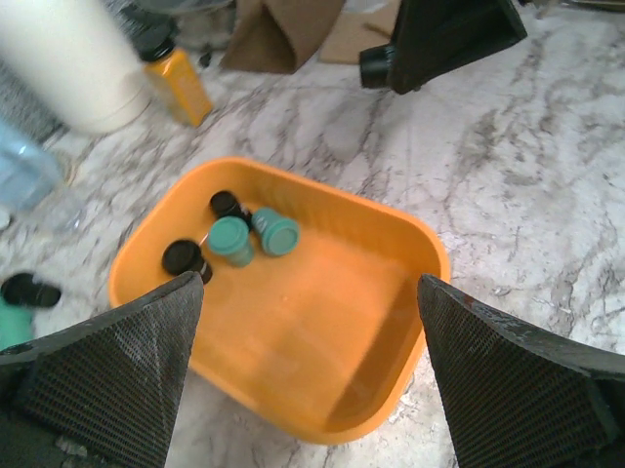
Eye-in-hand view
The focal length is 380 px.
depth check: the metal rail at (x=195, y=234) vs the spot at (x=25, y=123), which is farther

Not in the image.

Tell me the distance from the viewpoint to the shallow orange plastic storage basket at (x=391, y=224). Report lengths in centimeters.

28.6

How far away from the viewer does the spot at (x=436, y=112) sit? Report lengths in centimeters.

41.0

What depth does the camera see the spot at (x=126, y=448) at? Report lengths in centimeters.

9.2

